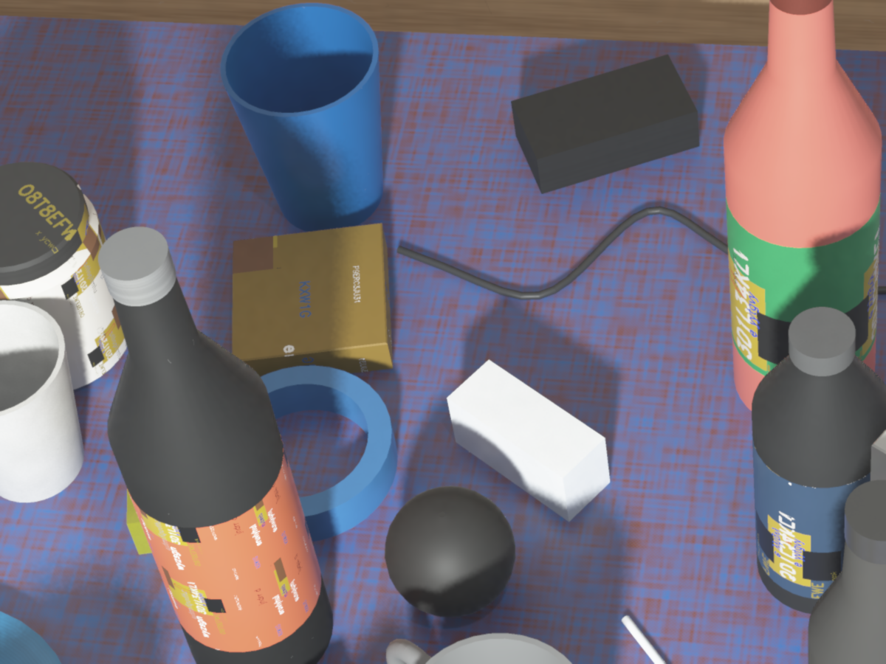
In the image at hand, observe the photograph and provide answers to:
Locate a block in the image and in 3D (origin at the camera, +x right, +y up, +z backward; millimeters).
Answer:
[529, 440], at (45, -56, -1247)

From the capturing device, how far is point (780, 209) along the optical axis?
114.5cm

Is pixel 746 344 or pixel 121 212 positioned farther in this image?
pixel 121 212

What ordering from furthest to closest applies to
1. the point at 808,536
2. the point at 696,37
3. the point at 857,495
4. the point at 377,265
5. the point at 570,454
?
the point at 696,37, the point at 377,265, the point at 570,454, the point at 808,536, the point at 857,495

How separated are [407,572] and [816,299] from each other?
9.69 inches

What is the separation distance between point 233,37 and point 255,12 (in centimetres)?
27.1

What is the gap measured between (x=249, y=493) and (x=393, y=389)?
244mm

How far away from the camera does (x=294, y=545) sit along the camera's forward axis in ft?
3.785

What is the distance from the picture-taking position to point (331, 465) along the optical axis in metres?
1.302

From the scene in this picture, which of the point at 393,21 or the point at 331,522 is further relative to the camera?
the point at 393,21

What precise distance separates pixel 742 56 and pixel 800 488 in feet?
1.355

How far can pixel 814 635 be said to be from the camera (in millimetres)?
1034

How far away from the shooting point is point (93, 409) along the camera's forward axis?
134.7cm

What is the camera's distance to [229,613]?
1159 mm

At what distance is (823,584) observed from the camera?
1.184 metres

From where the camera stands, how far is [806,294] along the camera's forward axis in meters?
1.190

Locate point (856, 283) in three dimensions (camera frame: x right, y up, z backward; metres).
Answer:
(0.207, 0.024, -1.197)

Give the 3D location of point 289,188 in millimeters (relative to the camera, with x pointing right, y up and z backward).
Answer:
(-89, 83, -1376)
